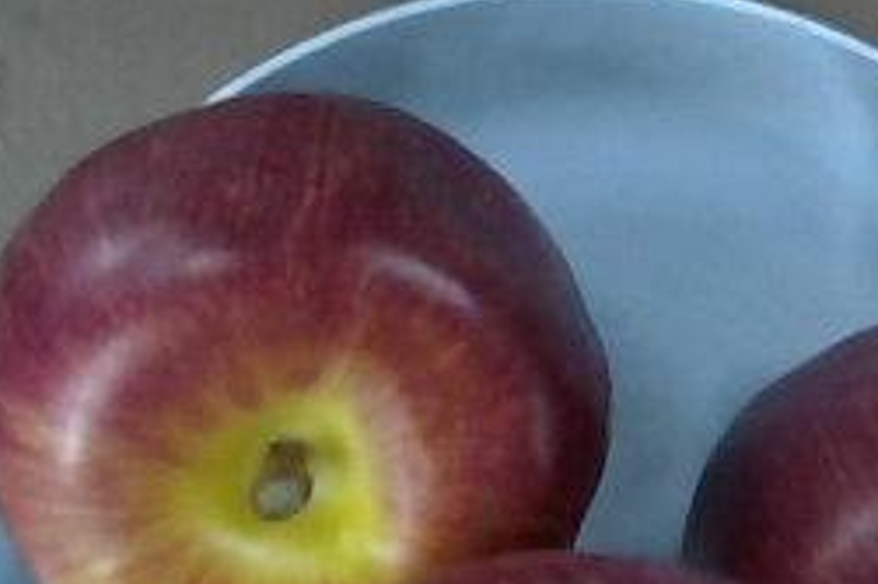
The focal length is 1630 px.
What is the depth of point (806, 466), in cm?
20.4
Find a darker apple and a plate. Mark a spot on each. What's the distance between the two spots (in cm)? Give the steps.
Darker apple: pixel (288, 358), depth ≈ 17.9 cm
Plate: pixel (760, 187), depth ≈ 24.5 cm
Gap in the image plane ≈ 6.1 cm
Depth gap = 24.5 − 17.9 = 6.6 cm
Distance = √(gap in the image plane² + depth gap²) = √(6.1² + 6.6²) = 9.0 cm
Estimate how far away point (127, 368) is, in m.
0.179
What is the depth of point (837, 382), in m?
0.213
